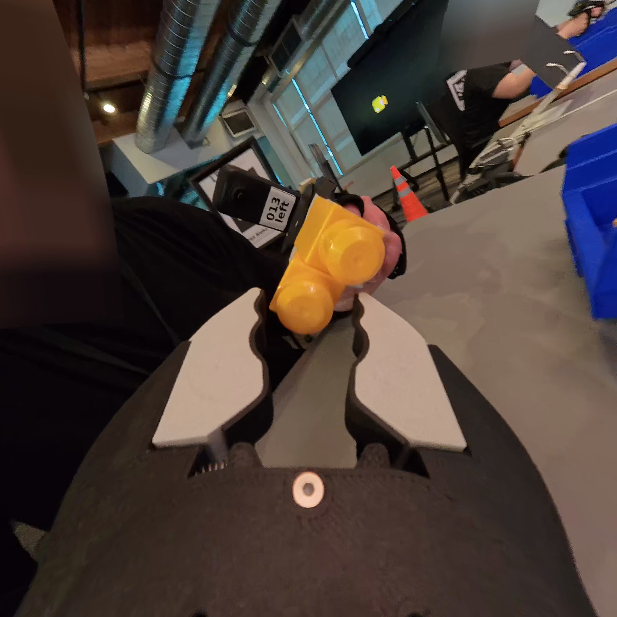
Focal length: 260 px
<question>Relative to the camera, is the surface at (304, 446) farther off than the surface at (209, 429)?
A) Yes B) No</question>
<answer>A</answer>
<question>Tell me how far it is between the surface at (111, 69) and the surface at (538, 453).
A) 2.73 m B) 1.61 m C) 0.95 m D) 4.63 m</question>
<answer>D</answer>
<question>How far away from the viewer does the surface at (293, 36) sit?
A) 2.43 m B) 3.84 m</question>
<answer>B</answer>
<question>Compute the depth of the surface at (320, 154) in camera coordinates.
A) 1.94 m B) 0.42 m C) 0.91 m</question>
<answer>A</answer>
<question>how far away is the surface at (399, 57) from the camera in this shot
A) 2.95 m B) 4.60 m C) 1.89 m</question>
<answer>A</answer>
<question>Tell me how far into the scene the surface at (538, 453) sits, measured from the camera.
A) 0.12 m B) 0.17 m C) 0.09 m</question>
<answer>B</answer>
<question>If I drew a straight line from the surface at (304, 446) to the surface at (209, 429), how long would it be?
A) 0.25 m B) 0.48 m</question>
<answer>A</answer>
